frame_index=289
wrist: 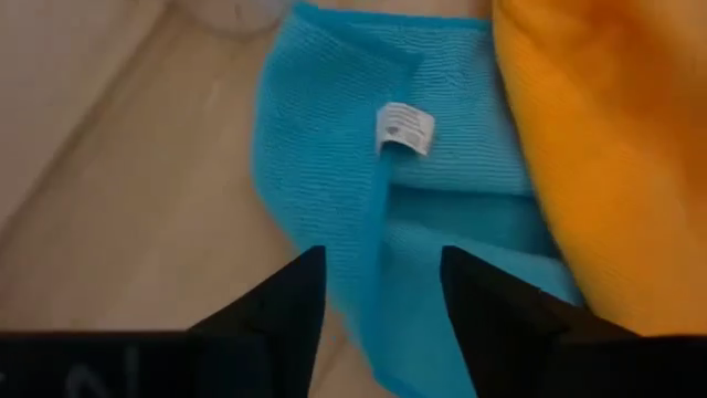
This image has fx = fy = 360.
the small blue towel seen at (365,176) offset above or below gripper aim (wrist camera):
0.7 inches up
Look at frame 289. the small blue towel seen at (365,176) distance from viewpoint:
5.3 inches
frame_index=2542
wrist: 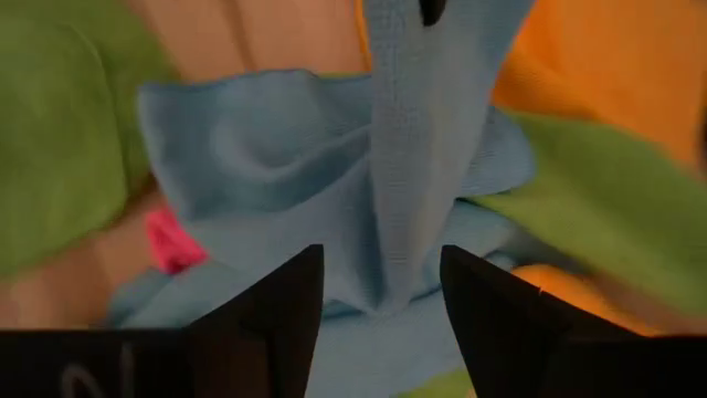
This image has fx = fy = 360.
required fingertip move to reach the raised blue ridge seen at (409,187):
0.2 inches to the right, then 0.9 inches up, then 0.4 inches forward
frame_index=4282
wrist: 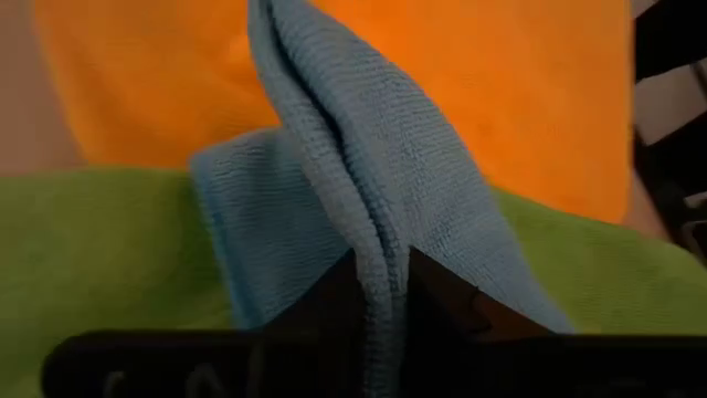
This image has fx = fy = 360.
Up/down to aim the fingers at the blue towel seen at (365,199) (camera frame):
up
